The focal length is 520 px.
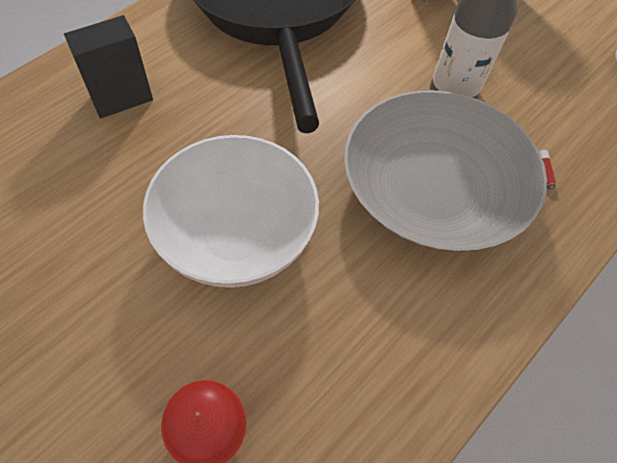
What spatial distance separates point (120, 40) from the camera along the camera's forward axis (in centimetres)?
50.7

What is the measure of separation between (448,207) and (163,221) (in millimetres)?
282

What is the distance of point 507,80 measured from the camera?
2.073ft

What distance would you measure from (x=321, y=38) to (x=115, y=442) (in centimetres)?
51.2

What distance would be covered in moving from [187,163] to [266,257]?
0.390ft

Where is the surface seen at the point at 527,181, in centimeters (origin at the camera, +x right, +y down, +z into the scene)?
(21.3, -4.8, 52.2)

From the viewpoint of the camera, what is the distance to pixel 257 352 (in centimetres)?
44.9

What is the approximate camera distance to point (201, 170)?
1.662 ft

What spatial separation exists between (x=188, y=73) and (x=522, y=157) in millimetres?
383

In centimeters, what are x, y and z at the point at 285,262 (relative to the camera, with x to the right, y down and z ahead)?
(-1.9, 2.6, 43.1)

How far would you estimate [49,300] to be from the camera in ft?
1.511

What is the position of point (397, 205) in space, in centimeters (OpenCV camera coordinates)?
(8.9, -2.6, 52.9)

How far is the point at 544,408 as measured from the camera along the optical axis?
1138 mm

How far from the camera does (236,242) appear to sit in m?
0.498

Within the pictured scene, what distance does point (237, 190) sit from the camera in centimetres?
52.2

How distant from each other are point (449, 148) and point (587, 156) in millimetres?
148

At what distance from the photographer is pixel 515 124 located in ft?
1.771

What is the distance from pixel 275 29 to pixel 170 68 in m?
0.135
